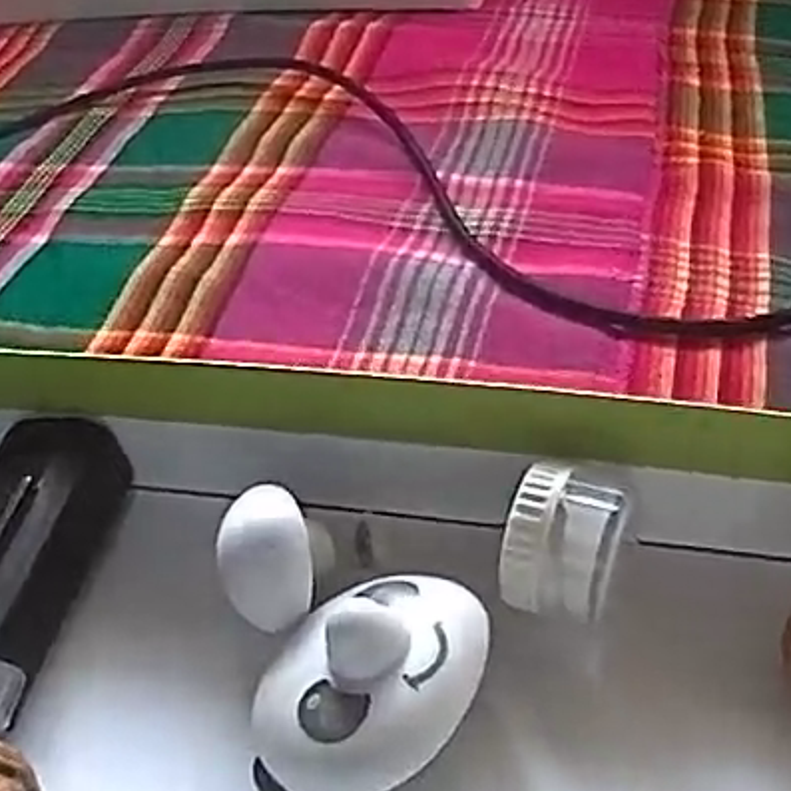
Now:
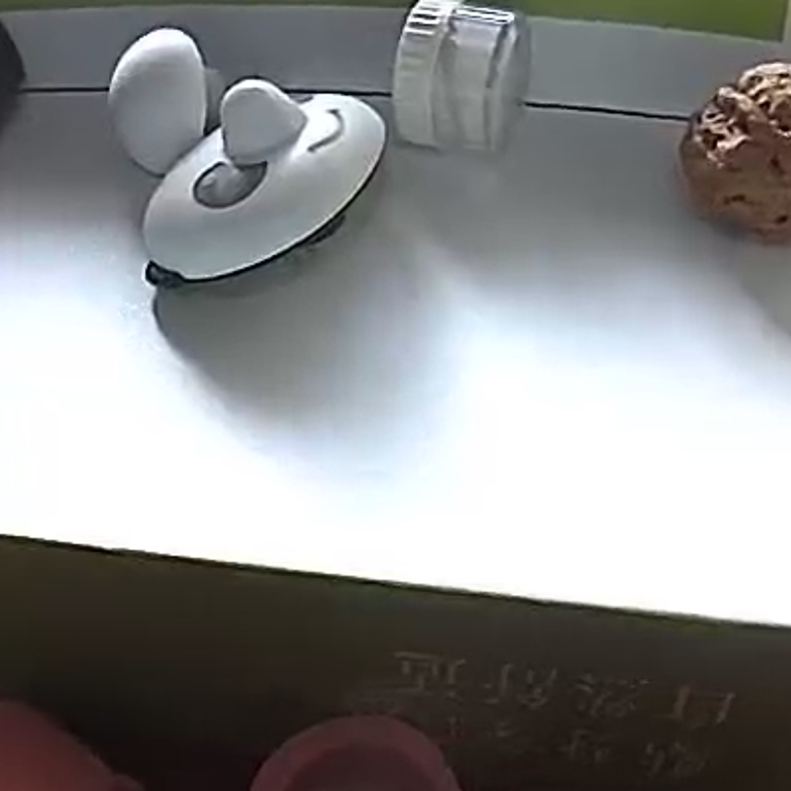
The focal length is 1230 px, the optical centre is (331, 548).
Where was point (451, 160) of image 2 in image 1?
[556, 630]
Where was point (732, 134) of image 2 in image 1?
out of view
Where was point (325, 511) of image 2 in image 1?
out of view
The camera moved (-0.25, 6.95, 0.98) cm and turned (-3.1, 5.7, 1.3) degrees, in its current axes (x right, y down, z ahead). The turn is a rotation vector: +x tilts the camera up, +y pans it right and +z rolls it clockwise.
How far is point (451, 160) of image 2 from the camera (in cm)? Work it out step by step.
Same point in image 1: (556, 630)
Lens distortion: too large to triangulate
Depth by eye ≈ 20.9 cm
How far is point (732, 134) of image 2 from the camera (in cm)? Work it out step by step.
Same point in image 1: out of view, so can't triangulate
Depth by eye ≈ 17.7 cm
